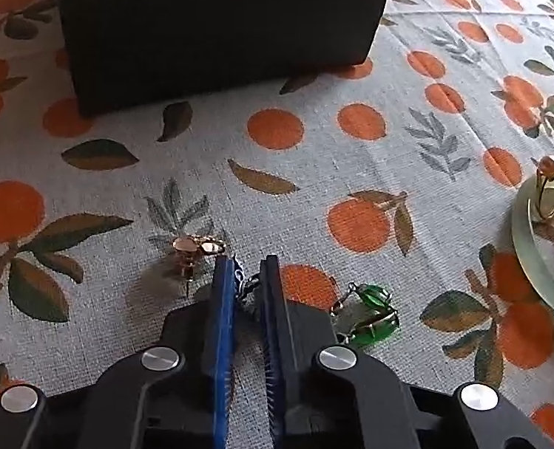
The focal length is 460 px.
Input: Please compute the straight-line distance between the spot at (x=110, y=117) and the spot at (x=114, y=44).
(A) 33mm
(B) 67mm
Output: A
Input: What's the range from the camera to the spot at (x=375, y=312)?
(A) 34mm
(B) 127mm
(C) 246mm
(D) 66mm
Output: B
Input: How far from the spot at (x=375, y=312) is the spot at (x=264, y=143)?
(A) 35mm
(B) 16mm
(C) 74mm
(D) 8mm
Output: C
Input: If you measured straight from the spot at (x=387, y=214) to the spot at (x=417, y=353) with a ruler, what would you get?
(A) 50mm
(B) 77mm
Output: A
